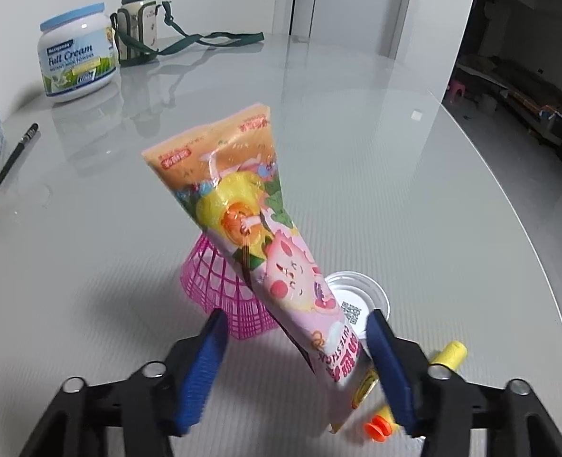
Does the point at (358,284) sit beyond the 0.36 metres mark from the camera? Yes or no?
no
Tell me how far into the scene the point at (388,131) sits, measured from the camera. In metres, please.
I'd say 0.323 metres.
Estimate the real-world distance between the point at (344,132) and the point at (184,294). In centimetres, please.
Straight line: 24.1 centimetres.
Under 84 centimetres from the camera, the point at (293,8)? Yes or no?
no
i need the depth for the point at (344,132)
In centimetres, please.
It's 30.4 centimetres away.
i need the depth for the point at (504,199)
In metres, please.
Its depth is about 0.255 metres.
